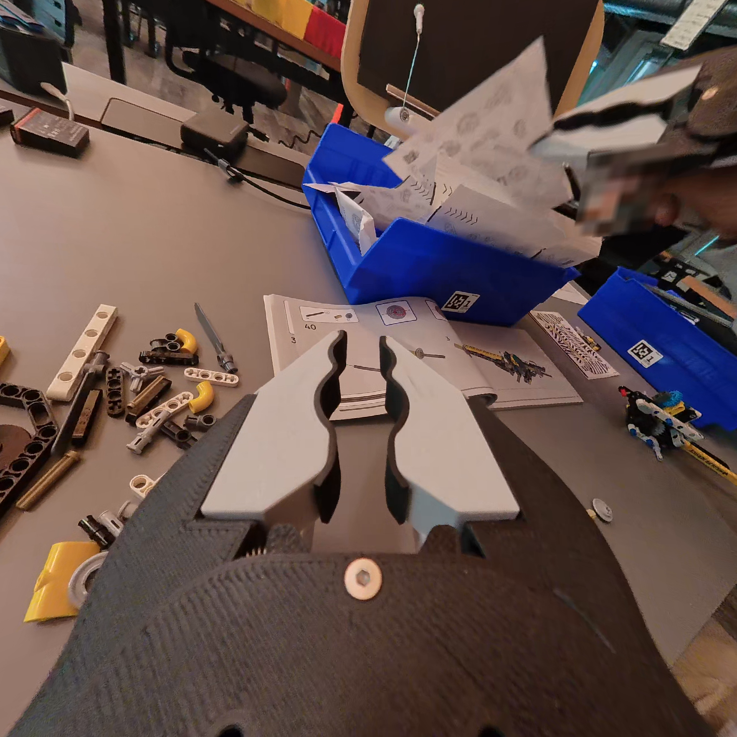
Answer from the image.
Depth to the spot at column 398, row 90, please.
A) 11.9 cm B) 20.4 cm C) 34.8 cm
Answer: C
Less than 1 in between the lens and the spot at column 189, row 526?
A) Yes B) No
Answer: B
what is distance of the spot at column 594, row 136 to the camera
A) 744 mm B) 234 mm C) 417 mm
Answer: B
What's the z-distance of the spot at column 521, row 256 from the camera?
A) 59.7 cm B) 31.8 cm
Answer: B
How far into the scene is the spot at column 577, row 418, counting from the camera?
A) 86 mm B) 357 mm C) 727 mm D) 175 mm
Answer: B
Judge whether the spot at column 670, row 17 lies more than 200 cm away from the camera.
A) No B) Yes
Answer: B
